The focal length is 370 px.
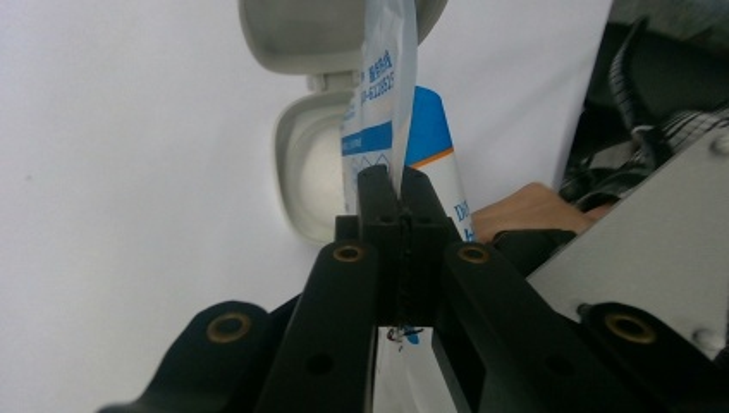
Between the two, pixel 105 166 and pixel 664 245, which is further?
pixel 105 166

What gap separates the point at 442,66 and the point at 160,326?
285 mm

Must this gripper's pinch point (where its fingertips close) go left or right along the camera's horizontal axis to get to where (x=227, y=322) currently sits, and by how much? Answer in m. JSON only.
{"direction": "left", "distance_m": 0.033}

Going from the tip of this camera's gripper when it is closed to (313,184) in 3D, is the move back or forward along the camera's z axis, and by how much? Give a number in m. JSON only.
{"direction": "forward", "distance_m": 0.085}

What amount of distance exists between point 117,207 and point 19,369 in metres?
0.119

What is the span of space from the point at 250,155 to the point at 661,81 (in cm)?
37.4

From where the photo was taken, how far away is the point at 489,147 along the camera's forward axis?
0.301 metres

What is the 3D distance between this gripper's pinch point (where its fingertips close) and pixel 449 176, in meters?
0.044

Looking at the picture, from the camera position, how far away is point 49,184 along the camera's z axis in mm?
251

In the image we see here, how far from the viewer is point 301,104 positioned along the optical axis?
17.5 cm

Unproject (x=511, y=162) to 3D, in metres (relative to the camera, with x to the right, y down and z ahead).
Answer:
(0.119, -0.036, 0.303)

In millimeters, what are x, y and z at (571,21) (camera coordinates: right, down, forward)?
(179, -160, 319)

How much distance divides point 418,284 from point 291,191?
4.39 inches

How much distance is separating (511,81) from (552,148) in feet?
0.215

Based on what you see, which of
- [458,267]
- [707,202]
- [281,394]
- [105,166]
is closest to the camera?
[281,394]

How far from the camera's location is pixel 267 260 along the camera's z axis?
26.9cm

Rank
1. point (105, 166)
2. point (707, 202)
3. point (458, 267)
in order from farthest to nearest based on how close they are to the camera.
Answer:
1. point (105, 166)
2. point (707, 202)
3. point (458, 267)

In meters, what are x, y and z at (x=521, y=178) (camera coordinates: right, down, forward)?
(0.128, -0.023, 0.302)

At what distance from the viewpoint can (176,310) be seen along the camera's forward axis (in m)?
0.257

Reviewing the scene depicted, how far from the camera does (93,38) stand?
260 millimetres

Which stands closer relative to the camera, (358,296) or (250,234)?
(358,296)

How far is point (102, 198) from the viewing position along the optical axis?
0.255 metres

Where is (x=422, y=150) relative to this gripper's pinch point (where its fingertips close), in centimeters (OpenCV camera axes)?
(1.2, -2.4, 3.4)

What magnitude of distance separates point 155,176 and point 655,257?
0.280 m

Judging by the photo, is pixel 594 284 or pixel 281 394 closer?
pixel 281 394

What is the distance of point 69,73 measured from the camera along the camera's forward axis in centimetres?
25.7

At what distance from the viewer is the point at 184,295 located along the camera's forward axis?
0.849 ft
